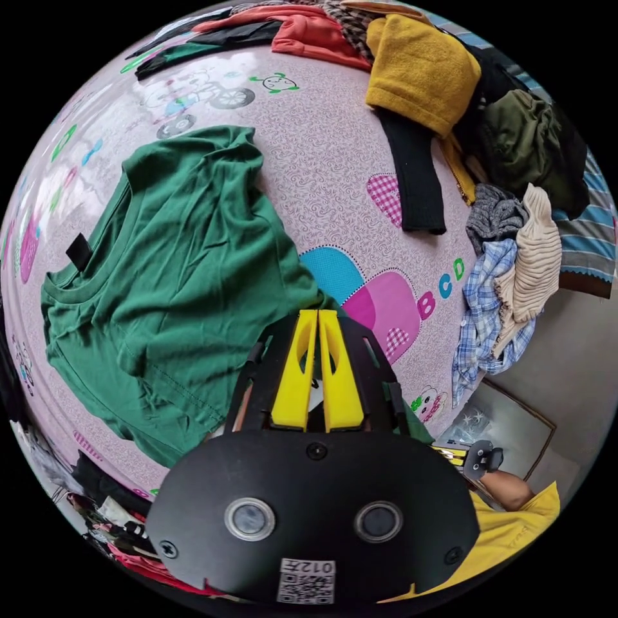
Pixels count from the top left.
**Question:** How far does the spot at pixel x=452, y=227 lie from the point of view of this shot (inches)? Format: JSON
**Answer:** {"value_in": 9}

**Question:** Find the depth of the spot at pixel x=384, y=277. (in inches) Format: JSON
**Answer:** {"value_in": 8}

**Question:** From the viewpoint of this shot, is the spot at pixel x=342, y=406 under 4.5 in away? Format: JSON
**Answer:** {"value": true}

